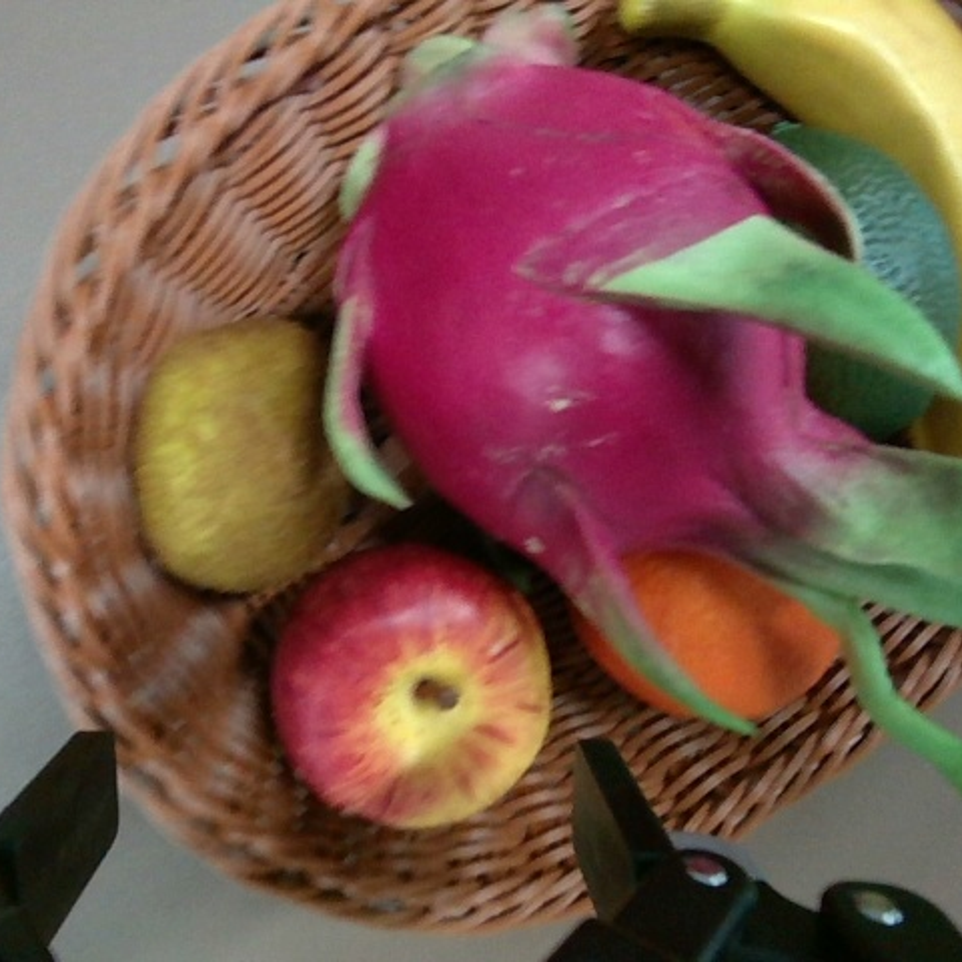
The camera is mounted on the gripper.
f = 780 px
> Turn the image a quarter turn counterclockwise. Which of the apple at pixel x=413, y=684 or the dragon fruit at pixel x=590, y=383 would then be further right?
The apple
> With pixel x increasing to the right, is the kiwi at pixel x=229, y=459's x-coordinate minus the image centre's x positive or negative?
Negative
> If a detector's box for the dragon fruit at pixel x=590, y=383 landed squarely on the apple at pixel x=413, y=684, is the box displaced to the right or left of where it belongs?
Left
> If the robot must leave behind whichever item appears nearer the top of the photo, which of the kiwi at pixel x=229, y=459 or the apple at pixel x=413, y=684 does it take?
The apple
